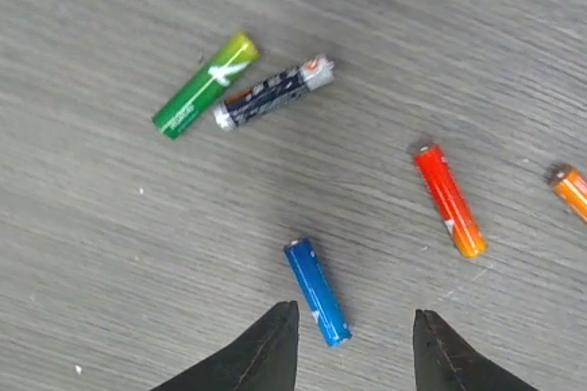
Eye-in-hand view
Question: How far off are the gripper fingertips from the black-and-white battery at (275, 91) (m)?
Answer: approximately 0.080 m

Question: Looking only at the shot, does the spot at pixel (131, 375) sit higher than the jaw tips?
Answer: no

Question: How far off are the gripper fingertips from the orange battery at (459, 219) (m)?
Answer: approximately 0.061 m

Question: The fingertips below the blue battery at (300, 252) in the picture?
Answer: yes

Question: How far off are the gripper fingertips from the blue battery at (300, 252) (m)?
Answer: approximately 0.050 m

